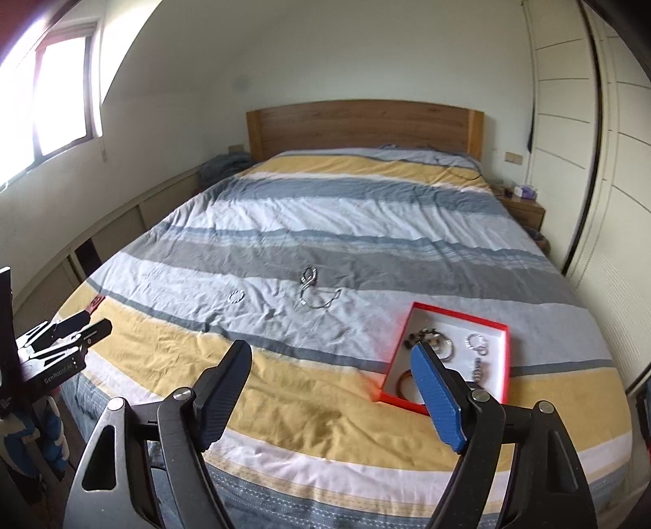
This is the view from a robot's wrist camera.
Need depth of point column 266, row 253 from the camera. Approx. 70.9 centimetres.
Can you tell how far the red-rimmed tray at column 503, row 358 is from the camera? Approx. 36.1 centimetres.
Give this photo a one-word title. Bedroom
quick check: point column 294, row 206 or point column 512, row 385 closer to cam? Point column 512, row 385.
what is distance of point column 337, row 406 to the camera Approx. 34.8 centimetres.
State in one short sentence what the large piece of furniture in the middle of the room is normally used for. It is used for sleeping or resting.
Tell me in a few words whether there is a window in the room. Yes, there is a window.
